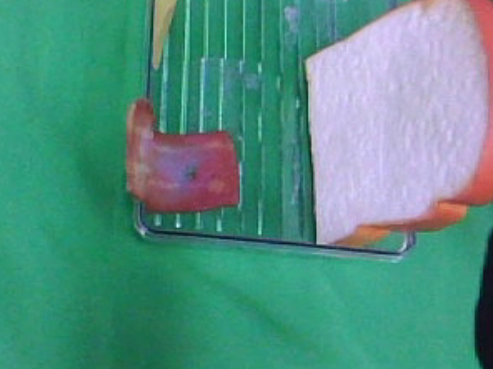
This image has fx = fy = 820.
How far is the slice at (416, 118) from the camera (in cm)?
37.4
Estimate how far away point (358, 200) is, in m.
0.394
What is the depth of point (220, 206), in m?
0.425
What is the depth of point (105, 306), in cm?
40.3
